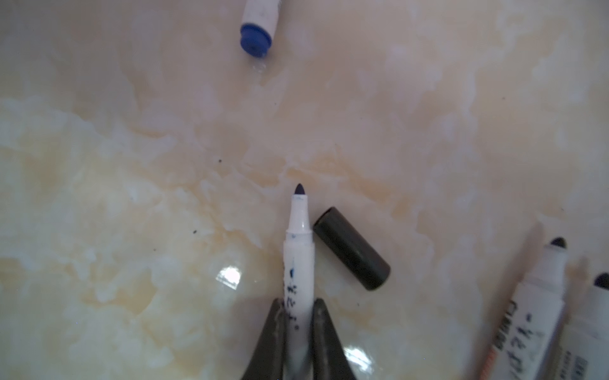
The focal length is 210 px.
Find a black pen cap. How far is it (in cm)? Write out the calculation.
Location: (350, 248)
Endpoints: (321, 215), (383, 283)
Apparent span = sqrt((383 - 321)^2 + (283 - 215)^2) = 92 px
Actual span ≈ 3.8 cm
Depth = focal length * actual span / apparent span = 210 * 3.8 / 92 = 8.7 cm
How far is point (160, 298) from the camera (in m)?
0.10
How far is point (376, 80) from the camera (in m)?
0.10
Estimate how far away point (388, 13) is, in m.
0.10
